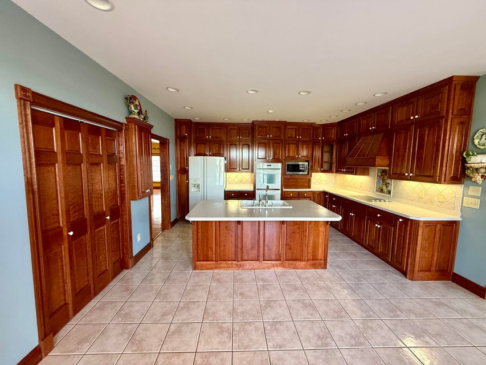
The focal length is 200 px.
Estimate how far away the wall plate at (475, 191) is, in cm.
254.9
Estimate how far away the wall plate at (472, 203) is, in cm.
259.3
